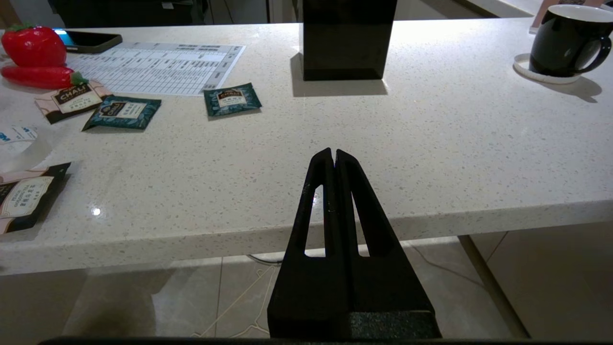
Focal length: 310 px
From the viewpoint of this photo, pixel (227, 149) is thirty-six centimetres away.
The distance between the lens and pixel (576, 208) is thirty-one centimetres.
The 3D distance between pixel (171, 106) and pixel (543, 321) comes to one hundred sixteen centimetres.
